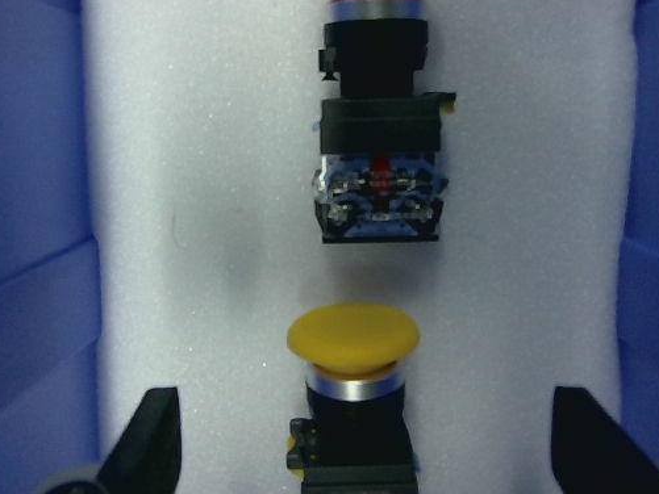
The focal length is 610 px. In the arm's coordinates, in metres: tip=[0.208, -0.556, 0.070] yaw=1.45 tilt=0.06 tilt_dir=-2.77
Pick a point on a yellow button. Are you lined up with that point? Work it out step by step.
Yellow button: at (354, 339)
Where the gripper would land: (370, 386)
Error right in the image ≈ -0.004 m
Error up in the image ≈ 0.012 m
Image right, in the arm's axes = (cos(yaw), sin(yaw)) = (cos(1.45), sin(1.45)) = (0.121, 0.993)
Image up, in the arm's axes = (-sin(yaw), cos(yaw)) = (-0.993, 0.121)
Move = error right * image right + error up * image up = -0.004 * (0.121, 0.993) + 0.012 * (-0.993, 0.121) = (-0.012, -0.003) m
Target = tip + move = (0.208, -0.556) + (-0.012, -0.003) = (0.196, -0.559) m
Length of the move = sqrt((-0.012)^2 + (-0.003)^2) = 0.012 m
Lined up (within 0.02 m)? 0.012 < 0.02, so yes
